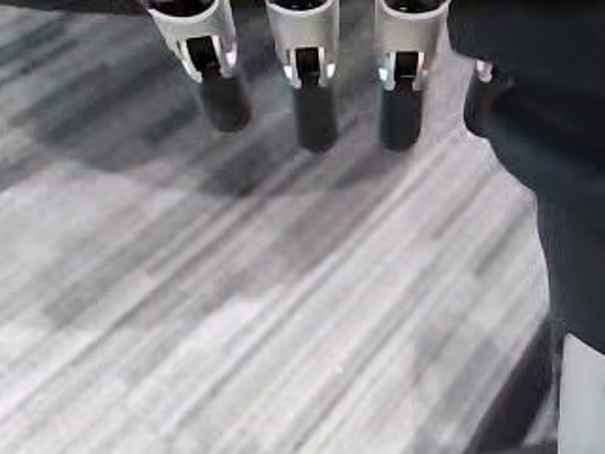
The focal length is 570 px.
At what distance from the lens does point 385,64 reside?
0.156 metres

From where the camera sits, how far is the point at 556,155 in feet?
0.210

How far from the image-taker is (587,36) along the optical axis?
52 millimetres

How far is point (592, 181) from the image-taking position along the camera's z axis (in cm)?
6.0

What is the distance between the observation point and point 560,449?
0.320 ft

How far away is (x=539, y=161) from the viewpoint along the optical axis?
0.219 ft

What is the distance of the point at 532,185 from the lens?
0.071 meters

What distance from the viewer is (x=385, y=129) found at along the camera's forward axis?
0.179m

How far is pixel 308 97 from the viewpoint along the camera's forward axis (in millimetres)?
171
